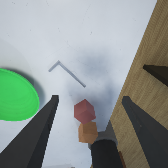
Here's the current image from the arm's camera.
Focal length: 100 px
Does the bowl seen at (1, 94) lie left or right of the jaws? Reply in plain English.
To bring the tool in line with the bowl seen at (1, 94), nudge it left.

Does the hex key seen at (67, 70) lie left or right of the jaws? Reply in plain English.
To bring the tool in line with the hex key seen at (67, 70), nudge it left.

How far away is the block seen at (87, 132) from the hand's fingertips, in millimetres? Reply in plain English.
The straight-line distance between the gripper tips and the block seen at (87, 132) is 179 mm.

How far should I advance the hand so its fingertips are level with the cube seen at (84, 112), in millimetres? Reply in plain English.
To be level with the cube seen at (84, 112), the gripper must still advance 70 mm.

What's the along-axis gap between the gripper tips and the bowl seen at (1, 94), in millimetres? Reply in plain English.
The approach-axis offset between the TCP and the bowl seen at (1, 94) is 89 mm.

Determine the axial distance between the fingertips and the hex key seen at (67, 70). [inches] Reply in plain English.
Measured along the approach axis, the fingertips are short of the hex key seen at (67, 70) by 3.7 in.

